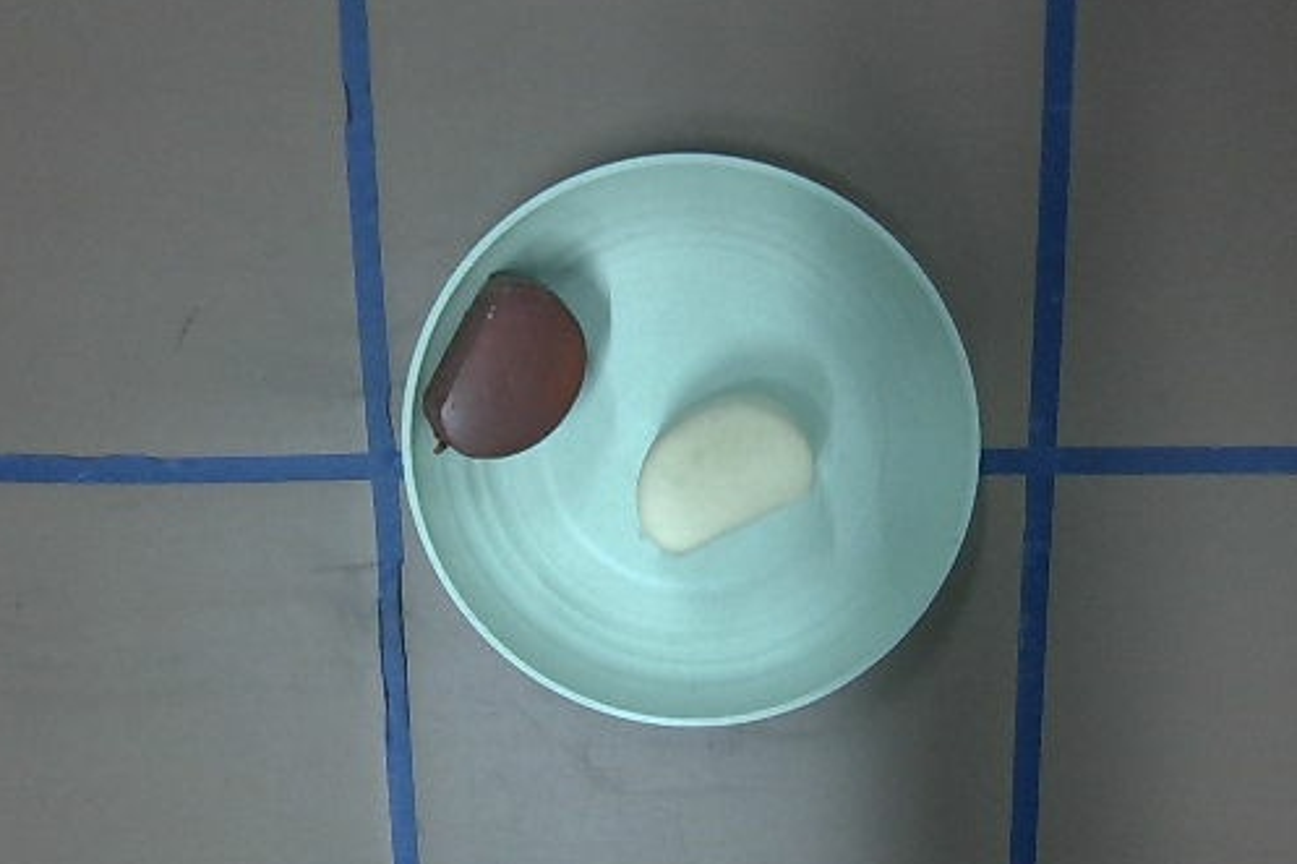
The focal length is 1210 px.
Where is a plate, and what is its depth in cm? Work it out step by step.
Pixel: (716, 275)
Endpoints: (403, 439), (979, 439)
Size in pixels = 979 - 403 = 576 px
Physical size ≈ 19.8 cm
Depth = focal length · physical size / size in pixels = 1210 · 19.8 / 576 = 41.6 cm
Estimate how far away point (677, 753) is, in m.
0.464
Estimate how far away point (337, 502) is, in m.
0.451
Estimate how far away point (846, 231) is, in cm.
40.5
